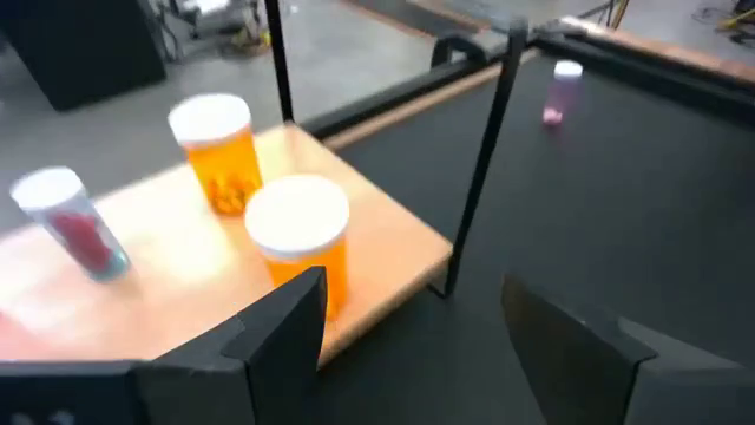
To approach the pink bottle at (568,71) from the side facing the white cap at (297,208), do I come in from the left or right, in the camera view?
Left

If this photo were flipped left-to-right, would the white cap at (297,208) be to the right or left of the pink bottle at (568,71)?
Right

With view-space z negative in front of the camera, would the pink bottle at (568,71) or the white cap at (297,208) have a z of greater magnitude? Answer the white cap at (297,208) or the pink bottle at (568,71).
The pink bottle

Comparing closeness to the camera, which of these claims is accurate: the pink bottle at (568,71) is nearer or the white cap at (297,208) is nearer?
The white cap is nearer

